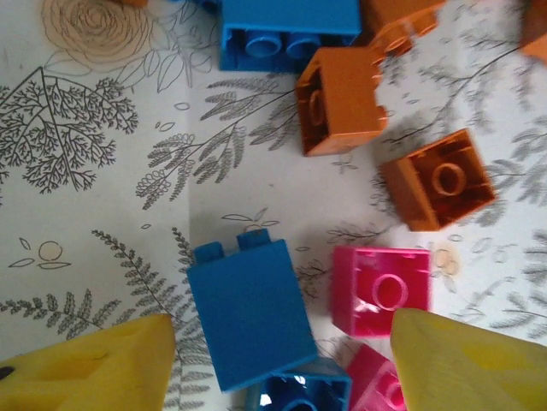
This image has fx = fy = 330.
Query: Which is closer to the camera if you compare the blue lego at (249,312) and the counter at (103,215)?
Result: The blue lego.
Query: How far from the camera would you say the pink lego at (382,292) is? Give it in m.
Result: Around 0.125 m.
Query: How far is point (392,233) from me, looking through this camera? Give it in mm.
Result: Around 147 mm.
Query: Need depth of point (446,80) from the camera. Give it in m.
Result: Around 0.160 m.
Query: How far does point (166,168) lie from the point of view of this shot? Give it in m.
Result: Around 0.129 m.
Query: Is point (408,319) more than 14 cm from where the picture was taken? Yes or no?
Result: No.
